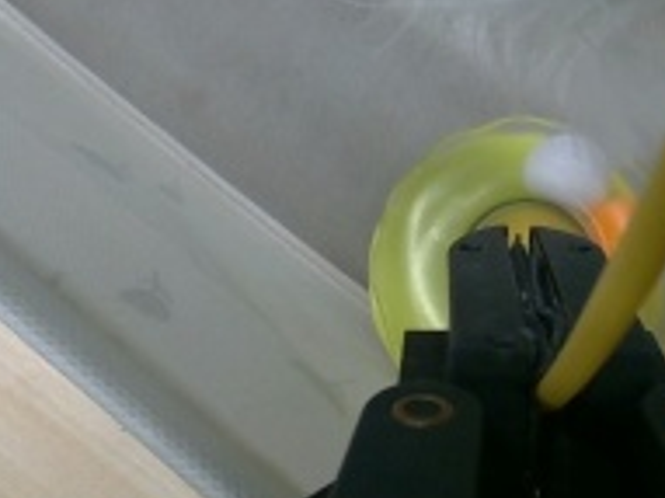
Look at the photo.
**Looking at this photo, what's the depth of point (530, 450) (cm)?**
Roughly 8.3 cm.

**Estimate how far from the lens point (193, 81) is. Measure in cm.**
The camera is 30.3 cm from point (193, 81).

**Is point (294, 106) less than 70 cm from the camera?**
Yes

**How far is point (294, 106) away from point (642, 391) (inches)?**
9.2 in or so.

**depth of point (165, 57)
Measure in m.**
Somewhere near 0.305 m.

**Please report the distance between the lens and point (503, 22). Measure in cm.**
About 27.5 cm.

